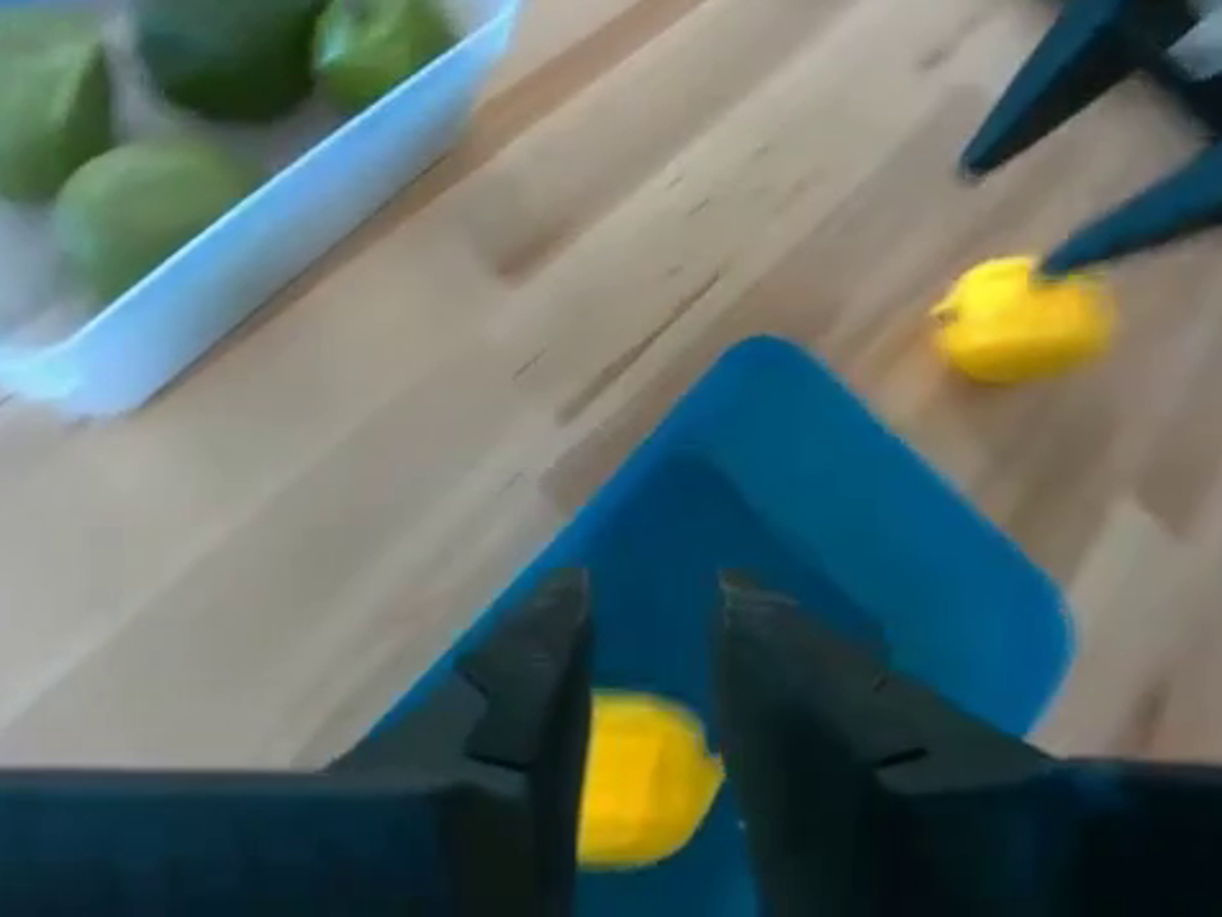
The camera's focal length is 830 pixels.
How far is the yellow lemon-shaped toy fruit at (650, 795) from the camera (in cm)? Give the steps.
Physical size ≈ 4.0 cm
Edge pixels: (643, 863), (662, 700)
Size in pixels = √((662 - 643)² + (863 - 700)²) = 164 px
Distance from the camera = focal length × physical size / size in pixels = 830 × 4.0 / 164 = 20.2 cm
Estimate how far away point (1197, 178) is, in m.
0.200
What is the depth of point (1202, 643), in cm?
31.8
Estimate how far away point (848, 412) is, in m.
0.231
